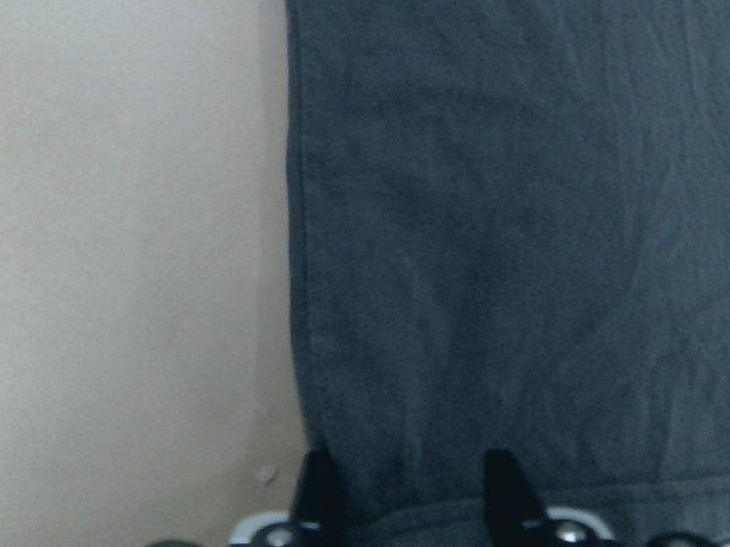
Prompt: Which of the spot at pixel (715, 162) and the spot at pixel (571, 238) is the camera farther from? Answer in a sentence.
Response: Of the two, the spot at pixel (715, 162) and the spot at pixel (571, 238), the farther is the spot at pixel (715, 162).

Prompt: How far off is the spot at pixel (412, 238) from the spot at pixel (430, 388)? Answer in a sentence.
Response: The actual distance between the spot at pixel (430, 388) and the spot at pixel (412, 238) is close to 4.8 centimetres.

Prompt: I'd like the distance from the camera to the spot at pixel (412, 238). Answer in a sentence.
Response: The spot at pixel (412, 238) sits 18.3 centimetres from the camera.

Prompt: From the camera's point of view, is the spot at pixel (632, 40) more than 10 centimetres away?
Response: Yes.

Prompt: If I'm looking through this camera, how far away is the spot at pixel (430, 388)? Answer in a sentence.
Response: The distance from the camera to the spot at pixel (430, 388) is 17.2 centimetres.

Prompt: Find the depth of the spot at pixel (530, 239). Answer in a sentence.
Response: In camera coordinates, the spot at pixel (530, 239) has a depth of 19.3 centimetres.

Prompt: Give an estimate of the distance between the spot at pixel (691, 442) and the spot at pixel (715, 162). Answer in a sentence.
Response: The direct distance between the spot at pixel (691, 442) and the spot at pixel (715, 162) works out to 12.1 centimetres.

